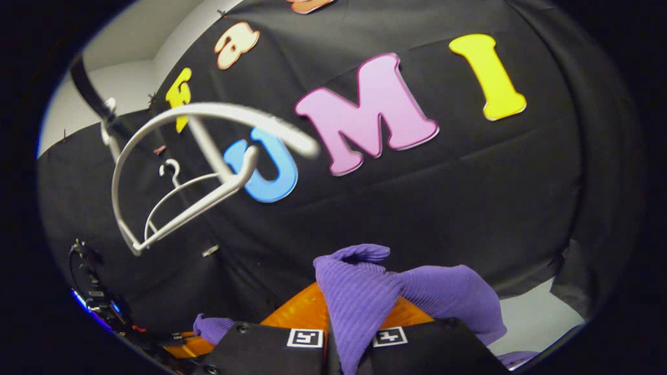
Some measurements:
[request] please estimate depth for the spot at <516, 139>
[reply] approximately 36.7 cm
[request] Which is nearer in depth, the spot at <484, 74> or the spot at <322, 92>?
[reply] the spot at <484, 74>
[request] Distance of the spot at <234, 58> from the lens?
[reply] approximately 56.9 cm
